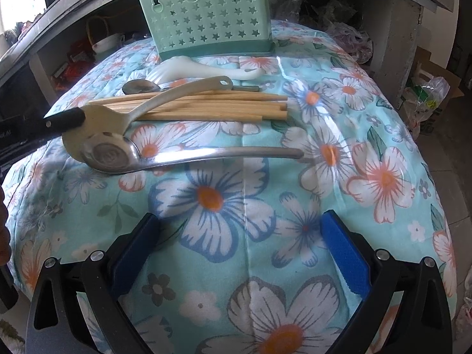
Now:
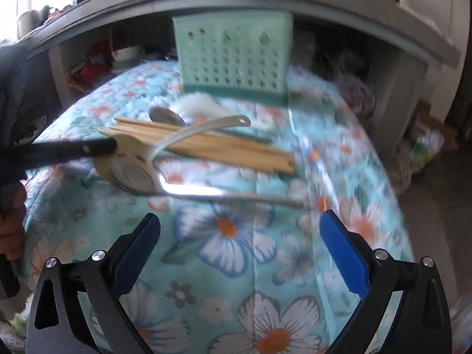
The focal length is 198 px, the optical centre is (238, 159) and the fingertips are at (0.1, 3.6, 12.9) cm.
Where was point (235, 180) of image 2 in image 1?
[216, 137]
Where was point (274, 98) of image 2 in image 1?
[258, 47]
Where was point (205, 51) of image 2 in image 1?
[174, 13]
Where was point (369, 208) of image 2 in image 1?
[387, 153]
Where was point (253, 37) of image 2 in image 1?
out of view
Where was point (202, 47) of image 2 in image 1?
[170, 10]
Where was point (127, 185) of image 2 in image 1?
[100, 166]
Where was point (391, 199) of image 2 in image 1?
[410, 143]
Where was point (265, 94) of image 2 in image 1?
[247, 43]
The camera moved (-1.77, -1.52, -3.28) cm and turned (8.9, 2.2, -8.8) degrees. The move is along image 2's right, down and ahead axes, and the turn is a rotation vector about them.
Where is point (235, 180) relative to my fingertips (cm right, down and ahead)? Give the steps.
Match in image 1: (216, 137)
Lens distortion: small
With the camera's turn undone = (216, 137) rotated by (-8.9, -2.2, 8.8) degrees = (210, 164)
Parallax in x = 210 - 235 = -25 px
Pixels from centre = 210 - 238 = -28 px
Depth = (focal length × move right - pixels from centre × move ahead) / parallax = (198 × (-1.77) - (-28) × (-3.28)) / (-25) = (-350.46 - 91.84) / (-25) = -442.3 / (-25) = 17.7 cm
Right of the camera = (x - centre x) × depth / focal length = (235 - 238) × 17.7 / 198 = -0.3 cm
Down from the camera = (y - centre y) × depth / focal length = (180 - 159) × 17.7 / 198 = 1.9 cm
Offset = (right, down, depth) - fingertips = (-0.3, 1.9, 17.7) - (0.1, 3.6, 12.9) = (-0.4, -1.7, 4.8) cm
Between the fingers? no
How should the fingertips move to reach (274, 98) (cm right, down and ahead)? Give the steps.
Match in image 1: (258, 47)
Lens distortion: too large to triangulate
Depth by eye ≈ 28.9 cm
Right of the camera ≈ 5.5 cm
Down from the camera ≈ -9.3 cm
Offset = (right, down, depth) - fingertips = (5.5, -9.3, 28.9) - (0.1, 3.6, 12.9) = (5.4, -12.9, 16.0) cm
Between the fingers? no
